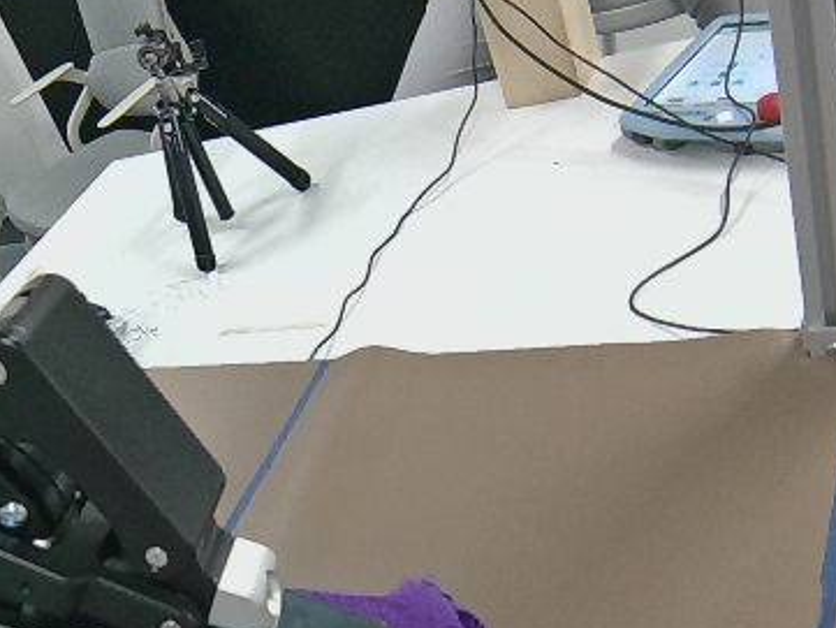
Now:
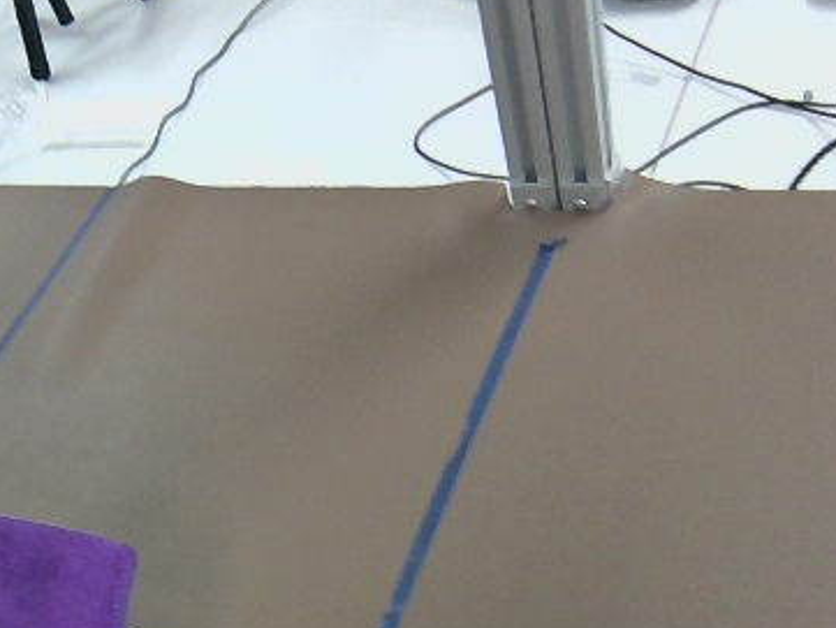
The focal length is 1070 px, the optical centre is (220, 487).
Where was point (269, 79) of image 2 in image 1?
[453, 254]
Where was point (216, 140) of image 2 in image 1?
[406, 314]
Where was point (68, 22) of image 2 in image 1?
[229, 216]
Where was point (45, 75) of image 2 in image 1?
[211, 265]
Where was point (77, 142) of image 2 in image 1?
[255, 326]
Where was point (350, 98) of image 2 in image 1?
[547, 265]
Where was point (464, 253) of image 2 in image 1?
[762, 405]
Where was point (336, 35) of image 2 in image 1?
[518, 208]
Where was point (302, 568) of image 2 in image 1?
out of view
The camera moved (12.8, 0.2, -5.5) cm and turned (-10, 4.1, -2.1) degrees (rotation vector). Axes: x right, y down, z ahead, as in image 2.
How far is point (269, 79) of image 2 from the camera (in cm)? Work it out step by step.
Match in image 1: (453, 254)
Lens distortion: small
With the camera's turn undone = (453, 254) rotated by (10, -4.1, 2.1) degrees = (396, 61)
Shift in x = 396 - 269 = 127 px
Pixels from centre = 396 - 220 = 176 px
Depth = (focal length · move right - pixels from centre · move ahead) / shift = (1070 · 12.8 - 176 · (-5.5)) / 127 = (13696 - (-968)) / 127 = 14664 / 127 = 115.5 cm
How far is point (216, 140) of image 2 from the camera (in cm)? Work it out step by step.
Match in image 1: (406, 314)
Lens distortion: small
With the camera's turn undone = (406, 314) rotated by (10, -4.1, 2.1) degrees = (344, 123)
Shift in x = 344 - 216 = 128 px
Pixels from centre = 344 - 220 = 124 px
Depth = (focal length · move right - pixels from centre · move ahead) / shift = (1070 · 12.8 - 124 · (-5.5)) / 128 = (13696 - (-682)) / 128 = 14378 / 128 = 112.3 cm
